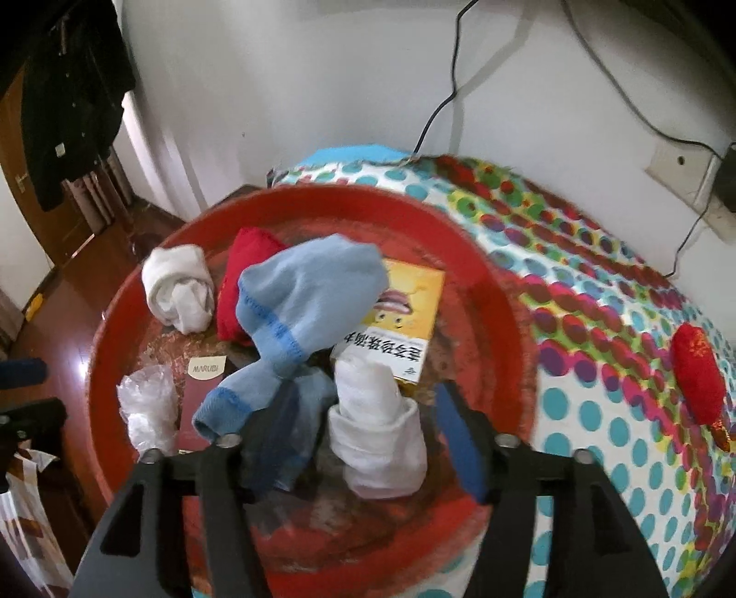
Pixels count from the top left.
Say whether point [319, 186] sits closer to the lens than point [322, 514] does. True or false?

False.

Camera-to-point [302, 534] range (m)? Leave out the unit.

0.128

Point [146, 177] vs point [317, 325], which is nearer the lens?

point [317, 325]

How far away from the viewer does point [214, 346] sit (m)? Leave out the unit.

0.206

Can you tell how far point [361, 77] is from the camera (m)? Leave out the unit.

0.390

